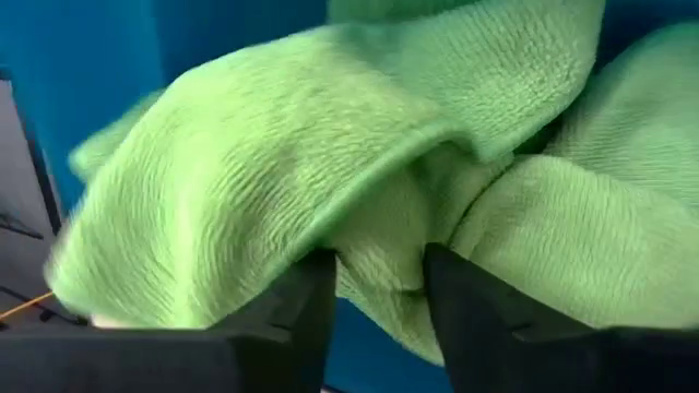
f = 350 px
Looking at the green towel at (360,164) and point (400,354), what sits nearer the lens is the green towel at (360,164).
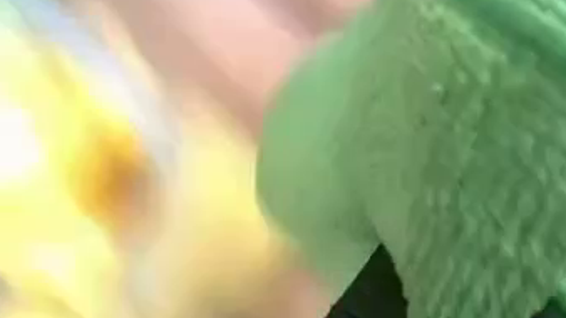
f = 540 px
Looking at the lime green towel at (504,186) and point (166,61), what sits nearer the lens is the lime green towel at (504,186).
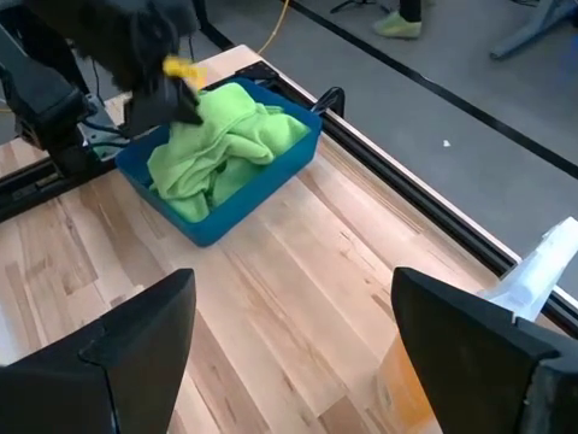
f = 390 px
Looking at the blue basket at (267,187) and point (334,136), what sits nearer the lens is the blue basket at (267,187).
